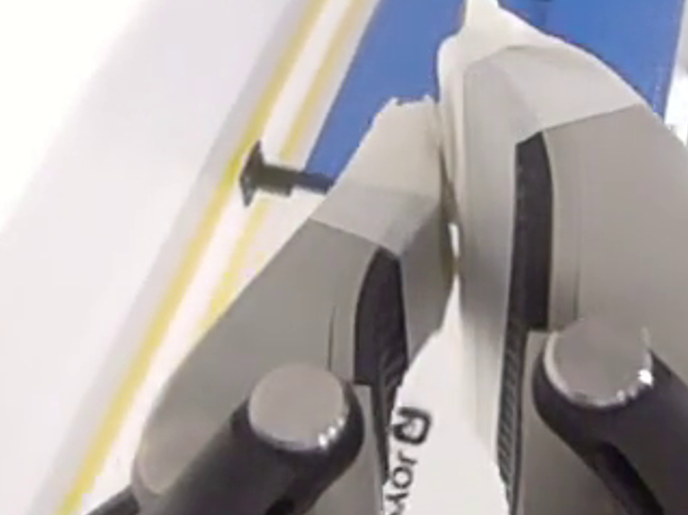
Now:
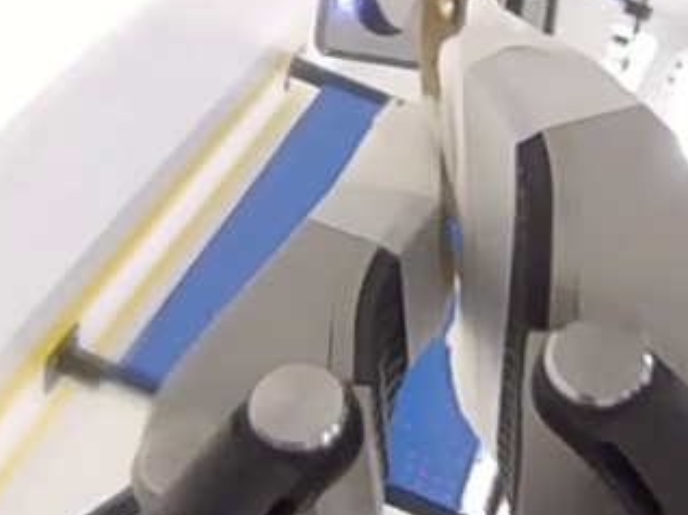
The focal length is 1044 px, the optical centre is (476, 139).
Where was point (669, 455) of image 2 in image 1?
on the gripper
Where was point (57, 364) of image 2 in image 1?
[250, 179]
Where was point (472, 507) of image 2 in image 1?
hidden
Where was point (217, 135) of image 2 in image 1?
out of view
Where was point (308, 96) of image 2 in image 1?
out of view
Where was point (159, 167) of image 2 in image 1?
out of view
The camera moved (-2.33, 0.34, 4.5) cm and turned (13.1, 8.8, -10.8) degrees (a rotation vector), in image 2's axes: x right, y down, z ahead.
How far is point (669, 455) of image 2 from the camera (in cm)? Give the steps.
In image 1: it moves with the camera, so can't triangulate
Depth ≈ 8.2 cm
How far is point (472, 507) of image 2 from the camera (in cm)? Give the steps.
In image 1: hidden, so can't triangulate
Depth ≈ 275.1 cm
